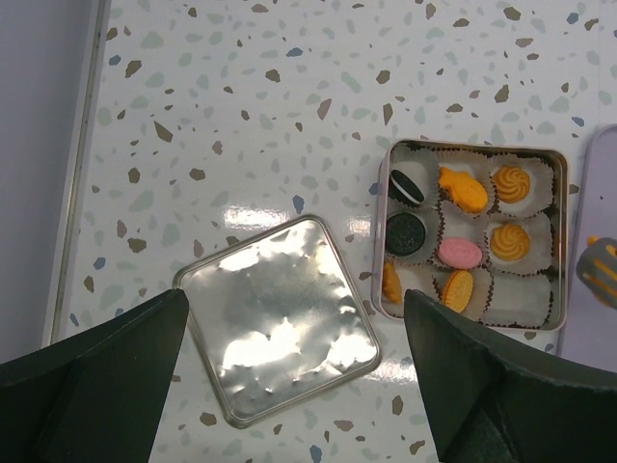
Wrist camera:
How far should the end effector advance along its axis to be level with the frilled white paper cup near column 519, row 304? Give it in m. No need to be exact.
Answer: 0.13
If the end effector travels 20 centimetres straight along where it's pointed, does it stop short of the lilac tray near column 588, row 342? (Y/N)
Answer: N
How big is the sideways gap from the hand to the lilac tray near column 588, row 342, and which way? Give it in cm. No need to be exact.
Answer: right by 31
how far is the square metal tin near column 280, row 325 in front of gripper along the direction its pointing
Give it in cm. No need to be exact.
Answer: 12
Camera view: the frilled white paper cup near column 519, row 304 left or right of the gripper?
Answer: right
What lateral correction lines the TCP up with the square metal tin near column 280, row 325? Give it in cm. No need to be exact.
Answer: left by 3
